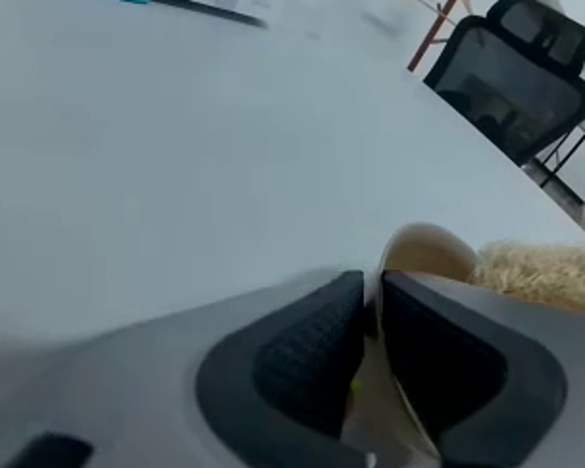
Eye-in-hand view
Seen from the camera, of the surface at [381, 12] and the surface at [493, 133] the further one is the surface at [381, 12].
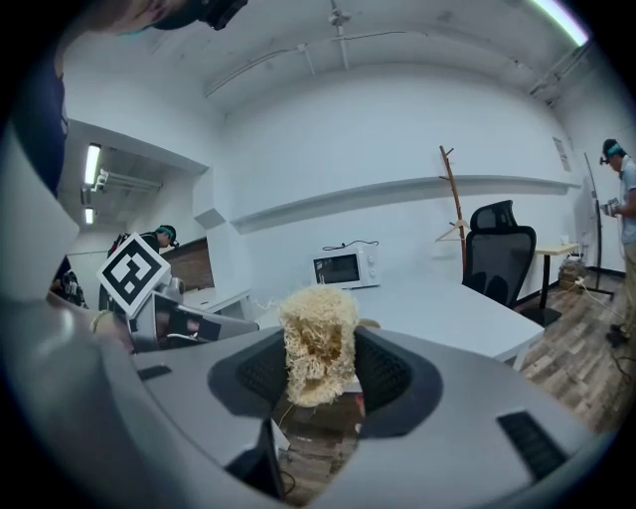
Seen from the camera, of the surface at [227, 314] and the scrubber located at [319, 342] the further one is the surface at [227, 314].
